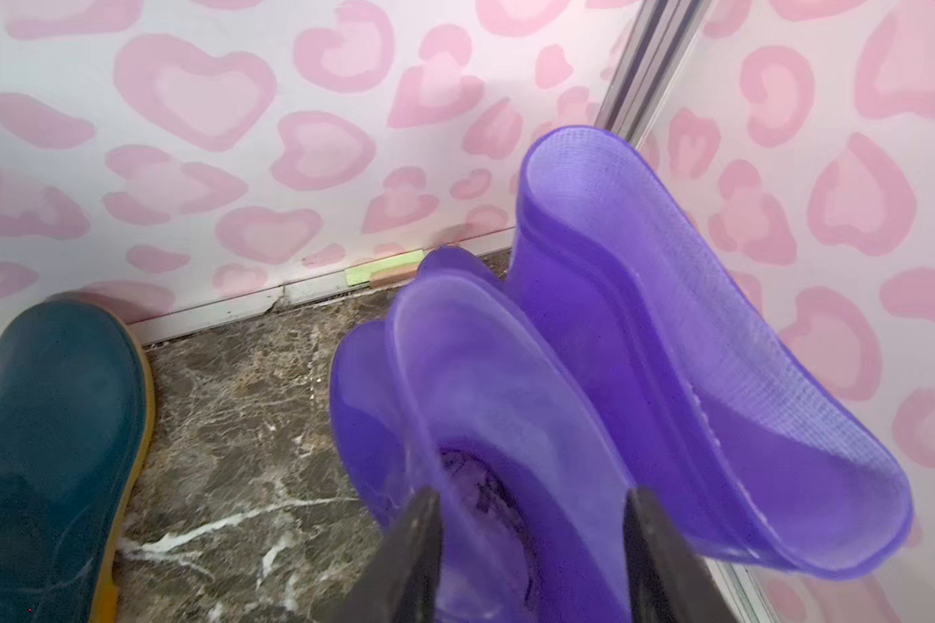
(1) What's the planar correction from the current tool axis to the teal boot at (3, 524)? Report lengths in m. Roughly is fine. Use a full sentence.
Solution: Aligning the claw with the teal boot at (3, 524) in the gripper's frame takes 0.28 metres to the left and 0.14 metres down.
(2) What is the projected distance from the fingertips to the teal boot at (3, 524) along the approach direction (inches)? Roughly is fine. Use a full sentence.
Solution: The fingertips would come level with the teal boot at (3, 524) after a forward move of 3 inches.
